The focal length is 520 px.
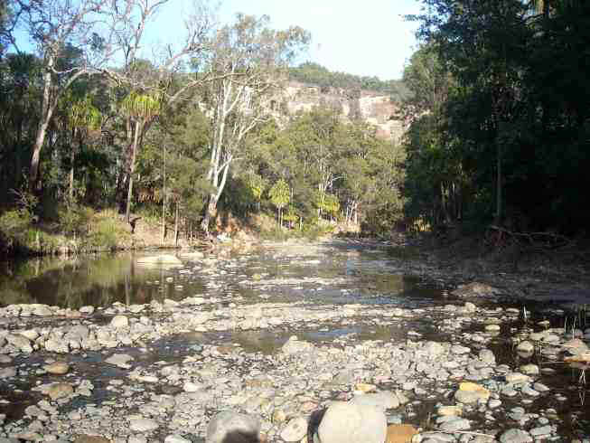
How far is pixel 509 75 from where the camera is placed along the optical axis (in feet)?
61.3

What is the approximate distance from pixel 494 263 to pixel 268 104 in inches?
892

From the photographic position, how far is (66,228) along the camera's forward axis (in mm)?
24047

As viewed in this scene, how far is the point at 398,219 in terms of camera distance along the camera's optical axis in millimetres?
58188

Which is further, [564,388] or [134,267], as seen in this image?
[134,267]

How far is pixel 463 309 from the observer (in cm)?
1173

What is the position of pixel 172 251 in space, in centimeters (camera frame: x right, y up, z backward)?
(-669, -165, -2808)

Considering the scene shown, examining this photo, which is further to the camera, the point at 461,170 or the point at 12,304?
the point at 461,170

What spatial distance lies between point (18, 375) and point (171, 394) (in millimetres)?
2152

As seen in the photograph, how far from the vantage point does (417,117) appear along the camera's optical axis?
1496 inches

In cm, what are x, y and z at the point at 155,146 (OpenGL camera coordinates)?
(-860, 466, -3191)

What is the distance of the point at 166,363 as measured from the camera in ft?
24.9

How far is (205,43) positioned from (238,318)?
22004mm

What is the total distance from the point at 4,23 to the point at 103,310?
17245mm

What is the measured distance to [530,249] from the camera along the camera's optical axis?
1867 centimetres

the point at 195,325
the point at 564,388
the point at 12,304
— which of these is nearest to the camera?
the point at 564,388

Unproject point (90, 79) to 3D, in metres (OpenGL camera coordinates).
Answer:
(-12.96, 9.03, -32.75)

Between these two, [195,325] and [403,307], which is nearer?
[195,325]

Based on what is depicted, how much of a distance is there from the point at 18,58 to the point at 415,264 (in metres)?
21.7

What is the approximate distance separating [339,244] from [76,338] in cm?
3075

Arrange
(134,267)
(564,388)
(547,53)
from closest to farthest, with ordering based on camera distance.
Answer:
1. (564,388)
2. (547,53)
3. (134,267)

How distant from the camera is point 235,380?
689cm

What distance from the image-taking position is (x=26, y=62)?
1026 inches
